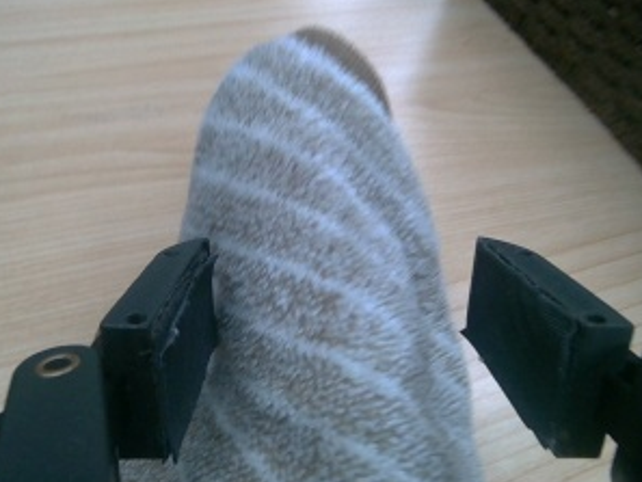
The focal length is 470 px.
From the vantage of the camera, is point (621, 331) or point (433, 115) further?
point (433, 115)

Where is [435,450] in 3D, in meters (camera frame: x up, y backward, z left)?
(-0.038, -0.086, -0.021)

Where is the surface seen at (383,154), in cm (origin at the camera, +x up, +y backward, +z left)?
(2.1, -11.8, -1.5)

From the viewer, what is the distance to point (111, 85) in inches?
9.36

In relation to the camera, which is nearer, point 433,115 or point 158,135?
point 158,135

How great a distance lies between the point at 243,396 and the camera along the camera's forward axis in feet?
0.287

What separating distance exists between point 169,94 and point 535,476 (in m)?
0.227

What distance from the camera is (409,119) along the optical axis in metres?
0.247

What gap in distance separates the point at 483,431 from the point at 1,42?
303 millimetres

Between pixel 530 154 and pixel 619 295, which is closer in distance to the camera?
pixel 619 295

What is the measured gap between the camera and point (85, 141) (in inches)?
8.34

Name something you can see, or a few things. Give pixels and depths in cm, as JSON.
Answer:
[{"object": "striped sock", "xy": [327, 301], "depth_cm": 10.3}]

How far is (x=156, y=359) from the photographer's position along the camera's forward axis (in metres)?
0.066

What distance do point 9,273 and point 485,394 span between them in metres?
0.176

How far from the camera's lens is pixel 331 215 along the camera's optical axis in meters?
0.109

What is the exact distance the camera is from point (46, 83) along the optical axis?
0.234 meters

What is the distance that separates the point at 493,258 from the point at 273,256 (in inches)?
1.71

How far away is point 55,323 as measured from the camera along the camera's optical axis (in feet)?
0.518
